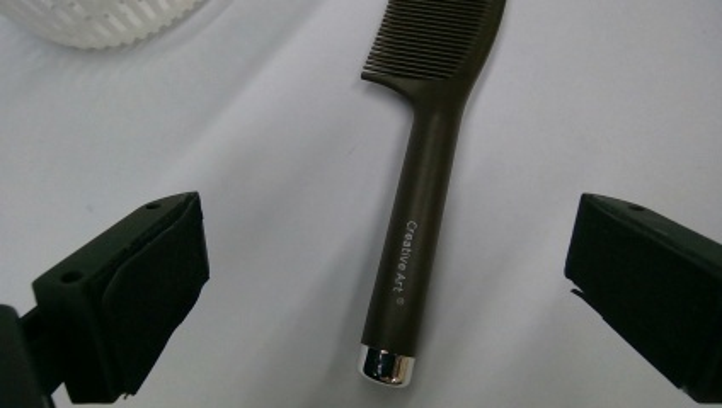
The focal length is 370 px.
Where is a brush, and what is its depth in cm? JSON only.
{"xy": [436, 33], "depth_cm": 16.2}
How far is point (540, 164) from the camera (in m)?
0.155
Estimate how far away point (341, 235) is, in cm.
14.8
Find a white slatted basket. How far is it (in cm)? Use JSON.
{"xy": [80, 22], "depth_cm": 14.8}
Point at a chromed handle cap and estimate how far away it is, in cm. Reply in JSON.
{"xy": [383, 368], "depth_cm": 11.7}
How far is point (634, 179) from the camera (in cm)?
15.3
